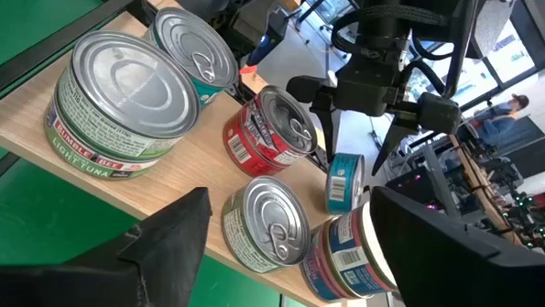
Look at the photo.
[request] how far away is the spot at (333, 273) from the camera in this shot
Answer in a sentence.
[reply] It's 11.1 in away.
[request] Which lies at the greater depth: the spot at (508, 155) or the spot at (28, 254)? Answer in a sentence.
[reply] I think the spot at (508, 155).
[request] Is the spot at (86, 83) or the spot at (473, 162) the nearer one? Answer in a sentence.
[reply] The spot at (86, 83) is closer to the camera.
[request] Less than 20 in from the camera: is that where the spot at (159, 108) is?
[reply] yes
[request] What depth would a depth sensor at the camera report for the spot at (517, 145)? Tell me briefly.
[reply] 131.1 in or so.
